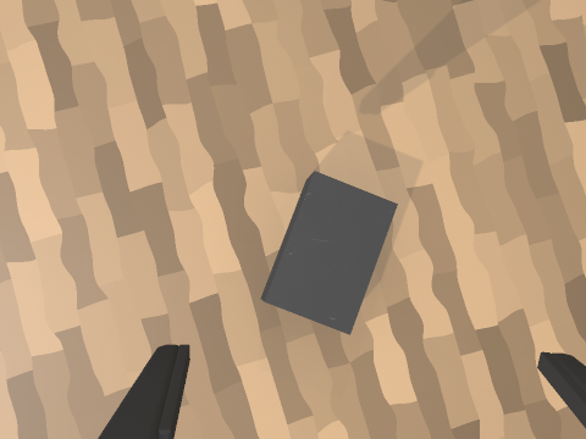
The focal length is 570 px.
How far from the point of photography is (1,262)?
0.204 meters

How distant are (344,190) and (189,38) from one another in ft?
0.281

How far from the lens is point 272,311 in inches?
8.45

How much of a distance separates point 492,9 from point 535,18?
0.018 metres

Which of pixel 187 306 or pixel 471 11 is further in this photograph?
pixel 471 11

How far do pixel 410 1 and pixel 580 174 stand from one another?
9.8 centimetres

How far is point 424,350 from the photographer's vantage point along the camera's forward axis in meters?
0.220

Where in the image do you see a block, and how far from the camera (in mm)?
[329,253], 198 mm

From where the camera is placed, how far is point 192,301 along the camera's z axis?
0.693 ft

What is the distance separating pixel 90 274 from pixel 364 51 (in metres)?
0.136

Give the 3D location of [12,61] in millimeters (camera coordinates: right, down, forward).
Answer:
(-106, -60, 210)

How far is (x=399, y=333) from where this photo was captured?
22.0 cm

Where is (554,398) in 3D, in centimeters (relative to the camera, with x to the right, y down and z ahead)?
(10.1, 6.9, 22.5)

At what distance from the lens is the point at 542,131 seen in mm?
234

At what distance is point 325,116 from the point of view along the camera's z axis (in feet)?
0.733

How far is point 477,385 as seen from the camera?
22.2cm
